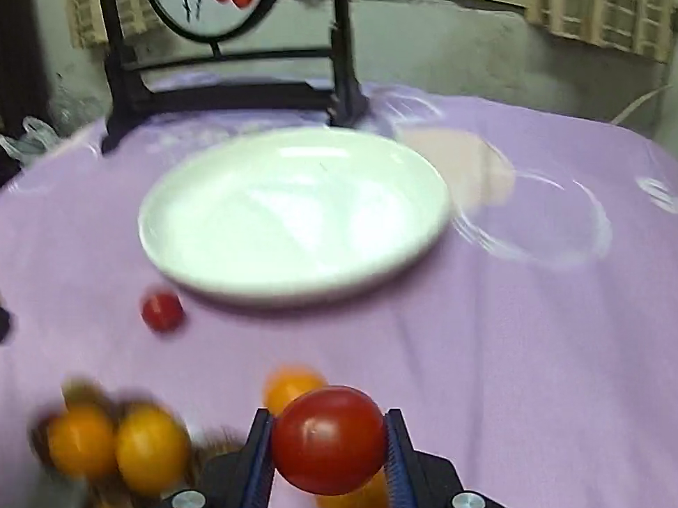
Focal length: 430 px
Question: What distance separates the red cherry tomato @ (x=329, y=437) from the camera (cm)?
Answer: The depth is 10.1 centimeters.

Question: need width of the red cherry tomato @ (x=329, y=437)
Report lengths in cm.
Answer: Around 2.9 centimeters, I'd say.

